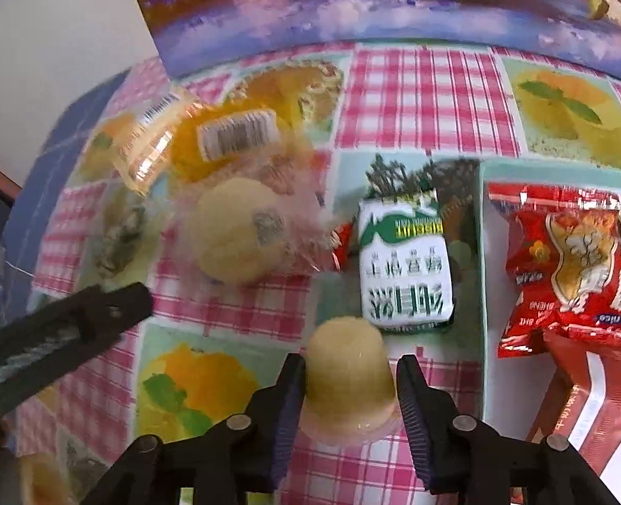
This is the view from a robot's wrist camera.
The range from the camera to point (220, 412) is 16.0 centimeters.
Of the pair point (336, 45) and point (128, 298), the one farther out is point (336, 45).
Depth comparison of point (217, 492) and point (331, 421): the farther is point (331, 421).
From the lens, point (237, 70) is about 28.3 centimeters away.
